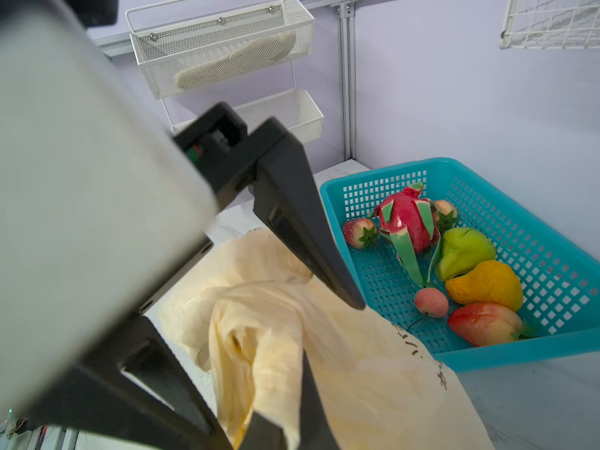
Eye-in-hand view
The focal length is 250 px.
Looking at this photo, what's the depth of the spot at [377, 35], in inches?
Somewhere near 22.7 inches.
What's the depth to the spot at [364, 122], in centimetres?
The depth is 72.8 centimetres.
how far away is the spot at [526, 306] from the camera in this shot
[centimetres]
36.1 centimetres, roughly.
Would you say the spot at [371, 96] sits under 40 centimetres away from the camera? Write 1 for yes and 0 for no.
0
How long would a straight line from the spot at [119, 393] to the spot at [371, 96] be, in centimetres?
It comes to 73.5 centimetres.
